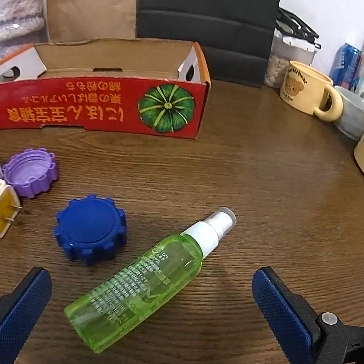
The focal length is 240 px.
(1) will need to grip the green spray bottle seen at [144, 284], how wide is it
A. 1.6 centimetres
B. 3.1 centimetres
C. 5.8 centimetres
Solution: B
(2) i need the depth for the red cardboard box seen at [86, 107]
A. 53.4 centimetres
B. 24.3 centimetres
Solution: B
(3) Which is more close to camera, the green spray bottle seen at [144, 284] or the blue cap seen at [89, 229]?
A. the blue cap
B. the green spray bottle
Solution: B
